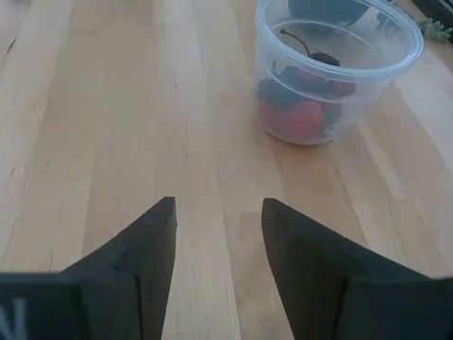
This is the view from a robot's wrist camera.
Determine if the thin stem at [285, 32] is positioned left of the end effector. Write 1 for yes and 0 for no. 0
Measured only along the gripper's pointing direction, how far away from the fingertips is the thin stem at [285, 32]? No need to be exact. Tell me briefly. Approximately 7 inches.
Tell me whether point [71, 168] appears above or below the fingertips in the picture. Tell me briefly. Point [71, 168] appears above the fingertips in the picture.
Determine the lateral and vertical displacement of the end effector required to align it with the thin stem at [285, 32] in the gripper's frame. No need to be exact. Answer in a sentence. It's 3 inches to the right and 3 inches up.
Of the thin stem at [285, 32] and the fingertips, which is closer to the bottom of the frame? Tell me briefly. The fingertips are closer to the bottom edge than the thin stem at [285, 32].
